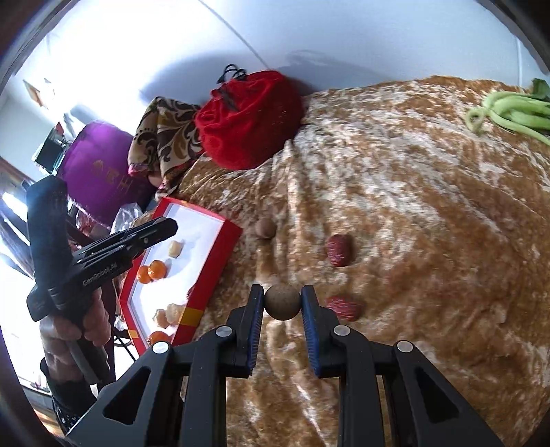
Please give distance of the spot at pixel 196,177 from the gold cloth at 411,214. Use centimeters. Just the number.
36.0
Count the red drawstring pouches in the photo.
One pouch.
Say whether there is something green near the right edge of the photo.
Yes, there is something green near the right edge.
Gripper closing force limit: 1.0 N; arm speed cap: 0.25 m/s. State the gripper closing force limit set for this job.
The gripper closing force limit is 1.0 N.
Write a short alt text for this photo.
A gripper reaches over a brown and white patterned cloth with small round objects, a red pouch and a red-edged box on it.
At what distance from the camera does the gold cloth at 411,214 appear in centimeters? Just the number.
15.1
